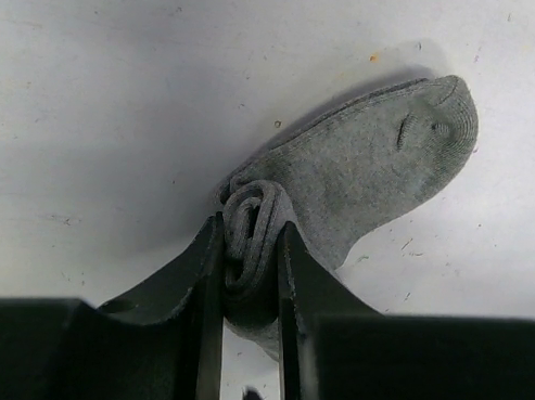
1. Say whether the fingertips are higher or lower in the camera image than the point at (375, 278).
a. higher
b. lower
a
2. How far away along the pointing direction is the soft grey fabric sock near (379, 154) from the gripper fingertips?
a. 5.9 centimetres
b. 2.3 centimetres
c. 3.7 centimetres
c
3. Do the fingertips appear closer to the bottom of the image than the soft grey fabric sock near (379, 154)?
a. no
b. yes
b
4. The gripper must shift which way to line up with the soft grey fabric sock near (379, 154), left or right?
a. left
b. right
b
